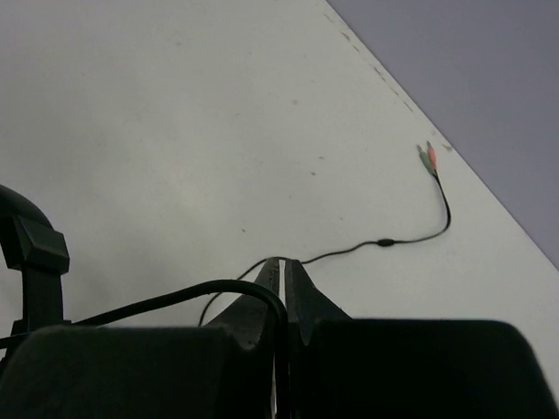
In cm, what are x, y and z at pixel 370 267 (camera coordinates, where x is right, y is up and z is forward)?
(11.7, -7.4, 45.5)

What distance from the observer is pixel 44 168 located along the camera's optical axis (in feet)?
1.37

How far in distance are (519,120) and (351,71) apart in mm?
236

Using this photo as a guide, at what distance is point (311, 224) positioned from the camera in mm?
457

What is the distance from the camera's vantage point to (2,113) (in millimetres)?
426

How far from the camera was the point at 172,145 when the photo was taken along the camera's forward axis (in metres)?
0.45

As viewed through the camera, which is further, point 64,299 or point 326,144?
point 326,144

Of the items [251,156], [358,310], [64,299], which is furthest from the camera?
[251,156]

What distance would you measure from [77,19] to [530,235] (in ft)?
2.29

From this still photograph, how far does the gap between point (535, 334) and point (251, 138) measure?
0.46m

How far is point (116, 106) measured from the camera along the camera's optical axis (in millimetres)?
454

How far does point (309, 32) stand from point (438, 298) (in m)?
0.43

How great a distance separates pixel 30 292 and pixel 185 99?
0.36 m

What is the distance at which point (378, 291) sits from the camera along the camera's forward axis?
1.469ft

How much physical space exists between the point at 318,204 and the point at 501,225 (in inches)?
10.79

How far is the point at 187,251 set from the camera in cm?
42.1

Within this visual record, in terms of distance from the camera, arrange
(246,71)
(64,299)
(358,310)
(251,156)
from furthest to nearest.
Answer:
(246,71) → (251,156) → (358,310) → (64,299)

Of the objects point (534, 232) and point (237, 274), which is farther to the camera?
point (534, 232)

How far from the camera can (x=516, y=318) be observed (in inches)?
18.50

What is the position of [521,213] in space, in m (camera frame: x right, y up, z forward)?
(0.344, -0.005, 0.495)

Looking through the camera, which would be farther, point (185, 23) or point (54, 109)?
point (185, 23)

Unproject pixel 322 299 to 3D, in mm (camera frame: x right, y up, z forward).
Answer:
(12, -25, 99)

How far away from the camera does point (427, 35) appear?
0.46 meters
